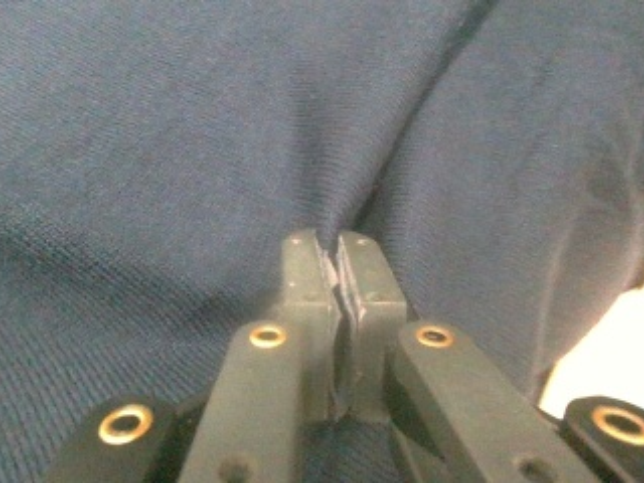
Point (451,246) — depth?
[A] 0.14 meters [B] 0.07 meters
[A]
Of the two, point (159,455) and point (170,39), which is closest to the camera?
[A] point (159,455) [B] point (170,39)
[A]
Camera-to-point (286,381) range?
[A] 0.06 meters [B] 0.04 meters
[A]
hey which is further back, point (270,135) or point (164,294)
[A] point (164,294) [B] point (270,135)
[B]
